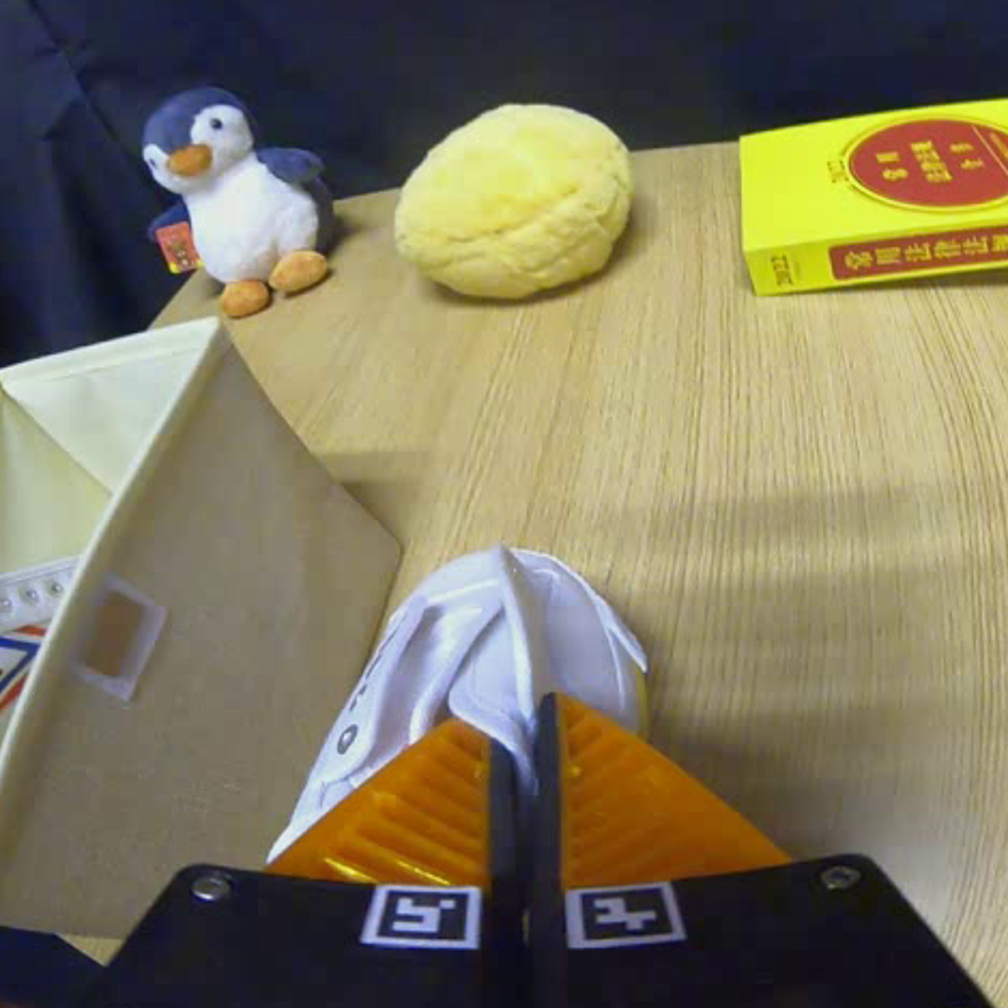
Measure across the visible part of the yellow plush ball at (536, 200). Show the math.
True size: about 14.8 cm
Endpoints: (400, 200), (630, 200)
Size in the image = 630 - 400 = 230 px
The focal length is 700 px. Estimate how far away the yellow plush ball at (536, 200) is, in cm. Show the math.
Depth = focal length * true size / size in the image = 700 * 14.8 / 230 = 45.0 cm
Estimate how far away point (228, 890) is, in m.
0.06
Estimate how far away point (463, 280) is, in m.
0.45
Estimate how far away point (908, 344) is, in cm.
33.7
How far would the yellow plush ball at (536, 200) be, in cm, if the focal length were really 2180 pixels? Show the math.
Depth = focal length * true size / size in the image = 2180 * 14.8 / 230 = 140.3 cm
